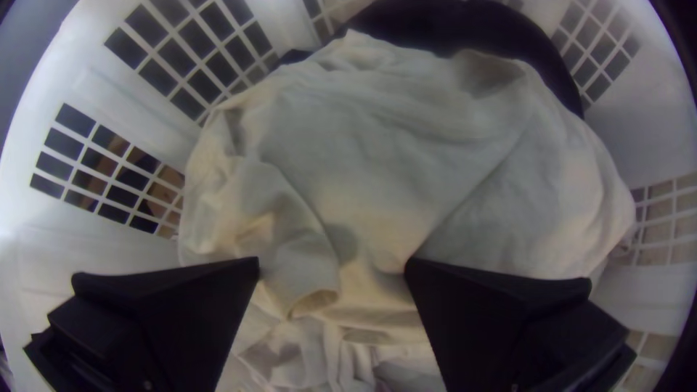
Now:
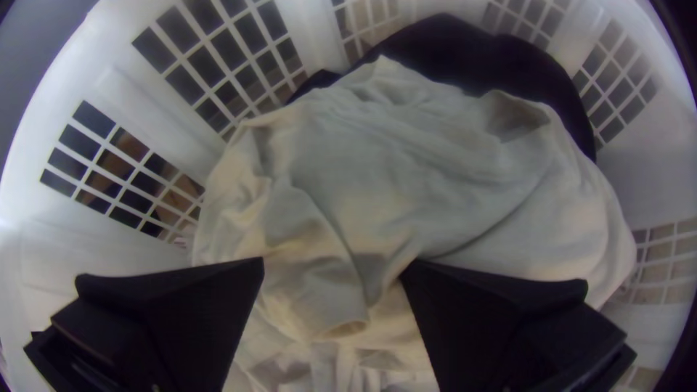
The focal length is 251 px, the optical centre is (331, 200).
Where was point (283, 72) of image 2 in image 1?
[253, 55]
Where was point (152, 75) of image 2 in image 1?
[126, 72]
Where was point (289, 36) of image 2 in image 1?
[255, 20]
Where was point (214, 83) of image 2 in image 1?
[186, 73]
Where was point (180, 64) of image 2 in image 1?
[151, 59]
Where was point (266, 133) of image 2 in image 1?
[237, 114]
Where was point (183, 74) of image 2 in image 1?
[155, 67]
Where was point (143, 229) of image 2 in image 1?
[132, 223]
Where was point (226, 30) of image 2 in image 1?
[192, 21]
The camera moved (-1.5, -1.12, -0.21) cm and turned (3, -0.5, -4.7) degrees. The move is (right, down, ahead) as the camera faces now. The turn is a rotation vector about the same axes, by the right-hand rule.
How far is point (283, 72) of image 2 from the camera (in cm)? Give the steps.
Same point in image 1: (253, 55)
Lens distortion: too large to triangulate
Depth by eye ≈ 20.3 cm
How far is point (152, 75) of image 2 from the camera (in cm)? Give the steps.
Same point in image 1: (126, 72)
Lens distortion: too large to triangulate
Depth by eye ≈ 12.4 cm
